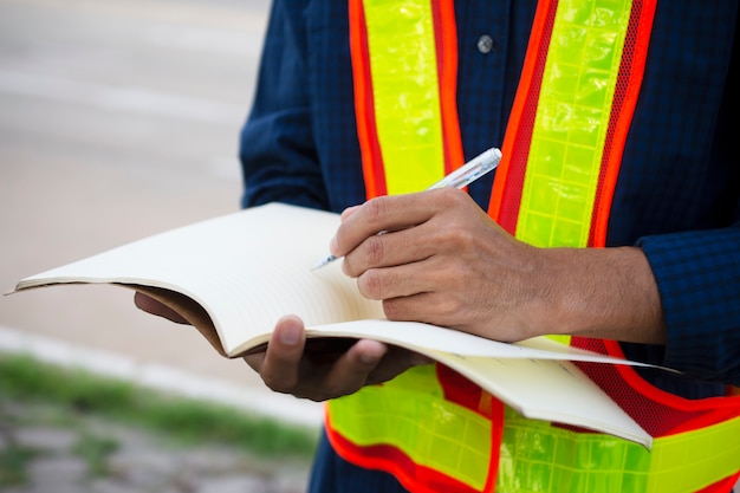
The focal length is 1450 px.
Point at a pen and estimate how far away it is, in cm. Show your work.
Position in the image: (452, 181)
Endpoints: (312, 268), (499, 153)
Size in pixels = sqrt((499 - 312)^2 + (268 - 153)^2) = 220 px
Physical size ≈ 13.8 cm
Depth = focal length * physical size / size in pixels = 1450 * 13.8 / 220 = 91.0 cm
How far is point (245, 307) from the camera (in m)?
0.907
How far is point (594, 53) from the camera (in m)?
0.961
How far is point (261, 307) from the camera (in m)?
0.916
